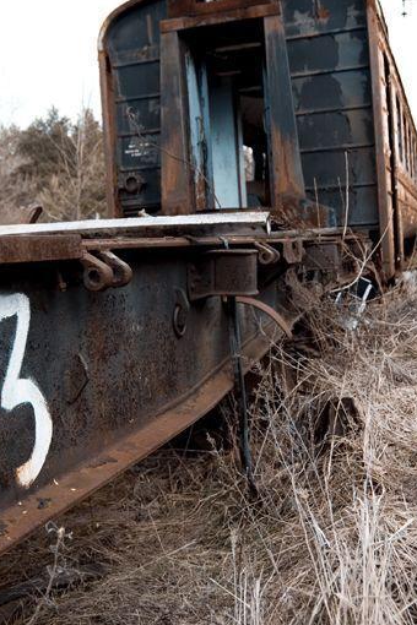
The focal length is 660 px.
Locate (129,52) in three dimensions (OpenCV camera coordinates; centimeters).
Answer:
(-74, -242, 607)

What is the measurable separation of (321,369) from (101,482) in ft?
7.15

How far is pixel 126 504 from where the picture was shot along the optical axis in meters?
3.27

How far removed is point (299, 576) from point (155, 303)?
1.04m

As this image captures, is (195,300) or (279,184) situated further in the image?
(279,184)

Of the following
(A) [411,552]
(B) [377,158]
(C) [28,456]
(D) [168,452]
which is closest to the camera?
(C) [28,456]

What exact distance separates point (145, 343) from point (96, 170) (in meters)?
22.0

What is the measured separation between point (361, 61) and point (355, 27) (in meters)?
0.29

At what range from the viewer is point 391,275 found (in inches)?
243

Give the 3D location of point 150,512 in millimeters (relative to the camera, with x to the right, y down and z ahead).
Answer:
(-269, 919, 3071)

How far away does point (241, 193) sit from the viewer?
6353mm

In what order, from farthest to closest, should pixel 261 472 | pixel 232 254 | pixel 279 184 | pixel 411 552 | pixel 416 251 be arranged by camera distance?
1. pixel 416 251
2. pixel 279 184
3. pixel 261 472
4. pixel 232 254
5. pixel 411 552

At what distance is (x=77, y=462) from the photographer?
1961 mm

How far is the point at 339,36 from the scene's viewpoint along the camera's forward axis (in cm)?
563

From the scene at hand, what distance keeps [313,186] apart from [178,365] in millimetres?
3581

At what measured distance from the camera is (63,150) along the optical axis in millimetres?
26489

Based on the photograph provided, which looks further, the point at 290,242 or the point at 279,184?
the point at 279,184

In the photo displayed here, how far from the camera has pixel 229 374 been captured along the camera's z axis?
10.4 ft

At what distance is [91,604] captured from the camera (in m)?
2.33

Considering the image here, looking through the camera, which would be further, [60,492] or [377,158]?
[377,158]

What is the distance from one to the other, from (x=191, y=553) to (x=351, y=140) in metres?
4.12

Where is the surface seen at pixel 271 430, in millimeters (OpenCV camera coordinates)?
(312, 585, 3322)

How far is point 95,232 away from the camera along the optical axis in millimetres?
2781
